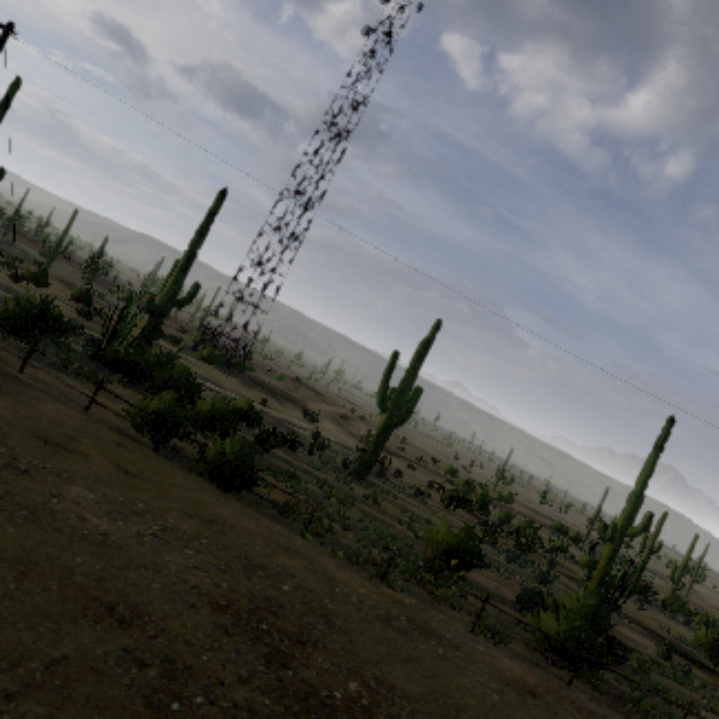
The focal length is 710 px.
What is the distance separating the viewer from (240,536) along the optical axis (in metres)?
15.9

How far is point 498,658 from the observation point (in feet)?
51.5

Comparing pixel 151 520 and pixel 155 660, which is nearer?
pixel 155 660

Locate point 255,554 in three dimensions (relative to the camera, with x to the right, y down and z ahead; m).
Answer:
(-2.04, 4.05, 14.88)

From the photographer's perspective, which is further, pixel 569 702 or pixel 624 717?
pixel 624 717

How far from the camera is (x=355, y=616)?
13721 mm

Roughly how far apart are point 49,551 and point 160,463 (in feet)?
31.5

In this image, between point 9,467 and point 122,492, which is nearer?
point 9,467

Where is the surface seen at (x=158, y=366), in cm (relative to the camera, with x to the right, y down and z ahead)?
(-807, 36, 3040)

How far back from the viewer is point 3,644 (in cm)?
746

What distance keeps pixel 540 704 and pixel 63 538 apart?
935cm

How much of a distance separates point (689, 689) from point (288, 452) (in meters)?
19.9

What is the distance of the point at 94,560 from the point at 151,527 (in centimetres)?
294

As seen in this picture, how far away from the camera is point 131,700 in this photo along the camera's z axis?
745 cm

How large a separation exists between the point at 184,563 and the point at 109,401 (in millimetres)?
13973

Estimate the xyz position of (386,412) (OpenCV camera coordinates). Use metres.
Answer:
(1.60, 2.86, 36.75)

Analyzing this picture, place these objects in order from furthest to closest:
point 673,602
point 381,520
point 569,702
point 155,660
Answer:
point 673,602 → point 381,520 → point 569,702 → point 155,660

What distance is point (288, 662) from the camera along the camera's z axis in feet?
32.5

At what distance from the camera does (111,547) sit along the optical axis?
1127 cm

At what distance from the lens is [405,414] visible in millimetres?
39158

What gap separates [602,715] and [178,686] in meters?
10.9

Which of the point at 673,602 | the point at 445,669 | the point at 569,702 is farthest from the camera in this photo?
the point at 673,602

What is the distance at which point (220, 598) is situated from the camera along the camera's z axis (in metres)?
11.2
